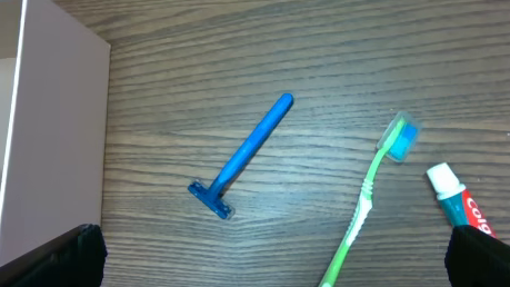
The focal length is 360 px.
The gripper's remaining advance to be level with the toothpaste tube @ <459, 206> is five inches.
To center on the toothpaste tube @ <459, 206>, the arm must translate right.
